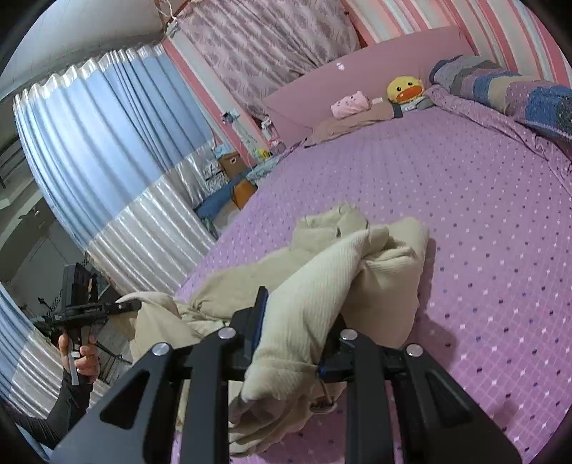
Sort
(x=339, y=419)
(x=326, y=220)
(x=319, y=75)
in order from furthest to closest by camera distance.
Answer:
(x=319, y=75), (x=326, y=220), (x=339, y=419)

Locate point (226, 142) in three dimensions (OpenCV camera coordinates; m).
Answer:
(-0.708, -1.079, 2.349)

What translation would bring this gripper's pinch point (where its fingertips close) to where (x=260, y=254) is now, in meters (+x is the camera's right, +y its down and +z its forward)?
(-0.091, 0.031, 0.604)

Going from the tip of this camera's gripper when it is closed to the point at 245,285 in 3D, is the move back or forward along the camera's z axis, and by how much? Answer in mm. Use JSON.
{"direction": "forward", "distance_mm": 367}

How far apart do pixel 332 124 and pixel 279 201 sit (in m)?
0.958

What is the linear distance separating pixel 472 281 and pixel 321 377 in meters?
0.375

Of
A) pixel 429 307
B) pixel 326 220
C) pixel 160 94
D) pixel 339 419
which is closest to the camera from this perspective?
pixel 339 419

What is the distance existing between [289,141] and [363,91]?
0.845m

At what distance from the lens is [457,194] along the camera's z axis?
17.15 inches

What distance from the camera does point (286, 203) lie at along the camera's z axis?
0.939 metres

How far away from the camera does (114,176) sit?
125.5 centimetres

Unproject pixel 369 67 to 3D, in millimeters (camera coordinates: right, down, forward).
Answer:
(649, -1313, 1272)

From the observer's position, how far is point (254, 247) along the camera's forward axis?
2.608 feet

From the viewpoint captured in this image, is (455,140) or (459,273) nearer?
(459,273)

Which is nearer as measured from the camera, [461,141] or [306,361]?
[306,361]

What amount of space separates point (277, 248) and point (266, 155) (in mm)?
1800

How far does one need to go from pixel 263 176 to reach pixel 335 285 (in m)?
2.113

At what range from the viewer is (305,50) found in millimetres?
1401

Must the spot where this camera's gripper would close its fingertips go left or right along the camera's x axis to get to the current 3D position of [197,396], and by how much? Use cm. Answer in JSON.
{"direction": "left", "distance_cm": 2.6}

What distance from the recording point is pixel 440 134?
701mm

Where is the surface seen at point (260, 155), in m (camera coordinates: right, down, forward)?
(-0.285, -0.853, 2.270)

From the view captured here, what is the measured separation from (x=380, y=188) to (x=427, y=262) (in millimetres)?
347

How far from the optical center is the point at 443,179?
505mm

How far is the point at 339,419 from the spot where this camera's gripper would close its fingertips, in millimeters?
249

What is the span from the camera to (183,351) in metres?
0.070

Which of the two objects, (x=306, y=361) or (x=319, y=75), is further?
(x=319, y=75)

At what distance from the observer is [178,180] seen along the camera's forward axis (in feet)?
6.474
